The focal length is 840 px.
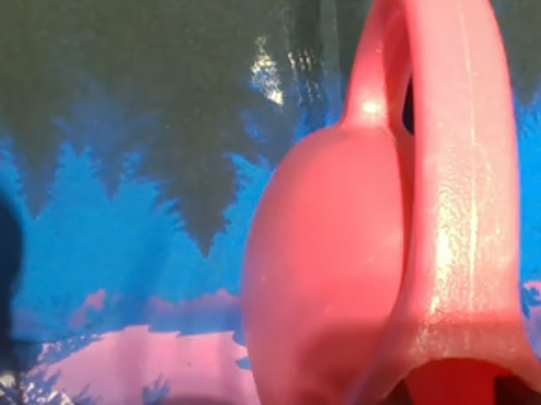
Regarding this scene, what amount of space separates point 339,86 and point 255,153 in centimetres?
5.4

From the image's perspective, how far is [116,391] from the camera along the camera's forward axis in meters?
0.429

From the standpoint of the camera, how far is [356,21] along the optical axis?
41.9 cm

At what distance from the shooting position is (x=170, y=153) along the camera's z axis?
0.426 meters

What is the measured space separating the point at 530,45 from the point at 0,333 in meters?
0.303

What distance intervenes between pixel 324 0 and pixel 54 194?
0.547ft

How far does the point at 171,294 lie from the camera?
426mm

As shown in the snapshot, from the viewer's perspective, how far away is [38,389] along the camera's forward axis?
0.431 metres

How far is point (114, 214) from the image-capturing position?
42.8 centimetres

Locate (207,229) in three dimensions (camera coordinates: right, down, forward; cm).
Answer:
(-3.2, 1.4, 42.5)

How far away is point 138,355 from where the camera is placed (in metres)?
0.428

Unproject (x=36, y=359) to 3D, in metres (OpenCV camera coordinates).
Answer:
(-0.118, 0.079, 0.431)

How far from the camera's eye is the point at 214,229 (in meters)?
0.425

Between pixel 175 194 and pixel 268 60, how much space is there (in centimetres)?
8.2

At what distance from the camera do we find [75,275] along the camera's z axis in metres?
0.429

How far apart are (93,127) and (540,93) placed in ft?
0.739

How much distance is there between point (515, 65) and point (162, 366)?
0.767 feet

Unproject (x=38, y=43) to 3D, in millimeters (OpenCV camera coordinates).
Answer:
(-116, -80, 428)
